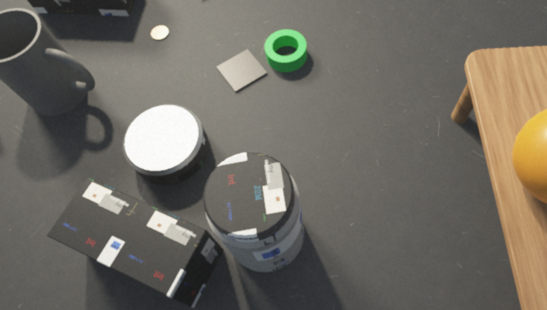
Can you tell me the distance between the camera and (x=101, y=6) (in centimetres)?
57.6

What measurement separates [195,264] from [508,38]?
1.458 ft

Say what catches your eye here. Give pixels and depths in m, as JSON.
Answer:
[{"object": "mug", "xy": [33, 64], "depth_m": 0.456}, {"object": "tile", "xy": [241, 70], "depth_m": 0.524}, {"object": "can", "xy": [166, 144], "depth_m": 0.452}]

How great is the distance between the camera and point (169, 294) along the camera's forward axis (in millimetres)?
348

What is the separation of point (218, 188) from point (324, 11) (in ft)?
1.07

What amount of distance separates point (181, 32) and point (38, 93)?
183 mm

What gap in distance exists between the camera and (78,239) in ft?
1.24

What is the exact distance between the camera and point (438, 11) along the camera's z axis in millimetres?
536

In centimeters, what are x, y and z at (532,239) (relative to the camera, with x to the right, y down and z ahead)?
(20.3, 6.6, 32.5)

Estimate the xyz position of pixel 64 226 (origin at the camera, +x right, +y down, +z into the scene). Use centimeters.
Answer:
(-18.1, 6.2, 38.4)

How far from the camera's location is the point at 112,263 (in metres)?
0.36

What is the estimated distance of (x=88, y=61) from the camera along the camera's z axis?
55.9 cm

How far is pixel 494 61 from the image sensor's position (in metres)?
0.40

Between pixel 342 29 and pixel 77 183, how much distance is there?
36.0 centimetres

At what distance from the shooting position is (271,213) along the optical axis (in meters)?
0.32
